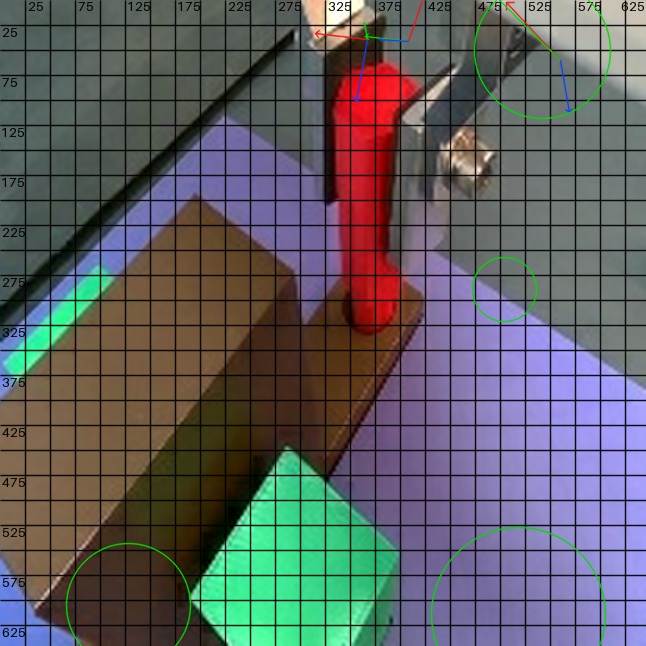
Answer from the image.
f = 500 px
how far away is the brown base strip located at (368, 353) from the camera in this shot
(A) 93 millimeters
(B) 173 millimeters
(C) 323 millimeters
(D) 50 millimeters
B
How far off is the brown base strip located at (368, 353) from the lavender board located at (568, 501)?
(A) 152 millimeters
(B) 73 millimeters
B
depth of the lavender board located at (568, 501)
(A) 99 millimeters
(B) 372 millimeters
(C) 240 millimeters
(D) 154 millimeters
D
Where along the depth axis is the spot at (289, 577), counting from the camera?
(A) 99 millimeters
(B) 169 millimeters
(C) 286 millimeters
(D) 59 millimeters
A
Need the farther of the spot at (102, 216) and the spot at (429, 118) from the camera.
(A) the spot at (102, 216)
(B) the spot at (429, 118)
A
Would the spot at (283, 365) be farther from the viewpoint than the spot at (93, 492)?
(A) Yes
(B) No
A
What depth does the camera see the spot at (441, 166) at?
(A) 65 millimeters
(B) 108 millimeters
B
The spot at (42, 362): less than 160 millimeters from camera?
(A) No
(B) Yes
B
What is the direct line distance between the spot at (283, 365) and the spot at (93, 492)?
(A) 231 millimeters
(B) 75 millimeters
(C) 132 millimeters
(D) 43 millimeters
D
